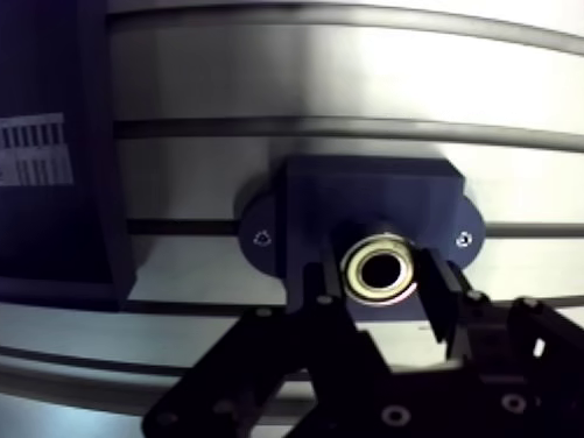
please estimate depth for the point at (x=335, y=278)
(1) 2.9 inches
(2) 5.9 inches
(2)
Not the pixel distance, the real one: how far is the point at (x=140, y=225) from the point at (x=335, y=278)?
(1) 10.2 inches
(2) 6.8 inches
(3) 4.6 inches
(4) 15.2 inches
(3)
Quick sanity check: the point at (x=46, y=191) more than 20 inches out from the camera?
(1) No
(2) Yes
(1)
